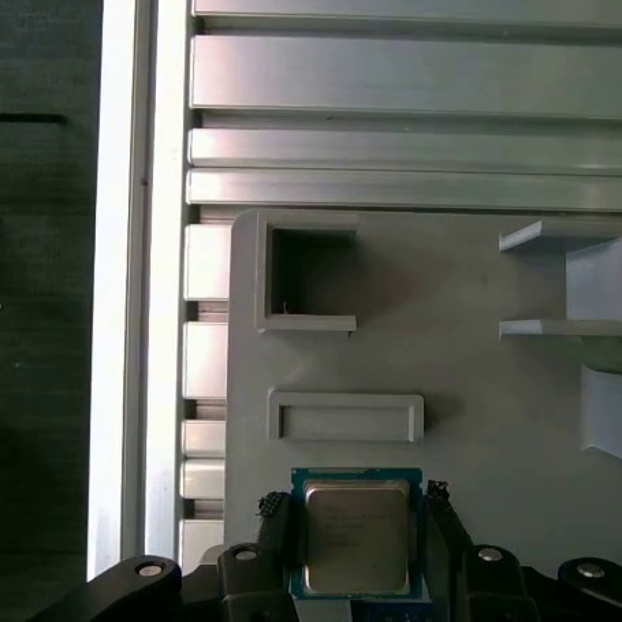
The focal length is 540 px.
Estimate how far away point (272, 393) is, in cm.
20.4
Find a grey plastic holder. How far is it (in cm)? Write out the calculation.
Position in the image: (300, 416)
Opposite edges: (268, 415), (422, 418)
Span in pixels = √((422 - 268)² + (418 - 415)²) = 154 px
True span ≈ 5.8 cm
Depth = focal length · true span / span in pixels = 540 · 5.8 / 154 = 20.3 cm
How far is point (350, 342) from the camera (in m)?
0.22
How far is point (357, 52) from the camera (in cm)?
22.7
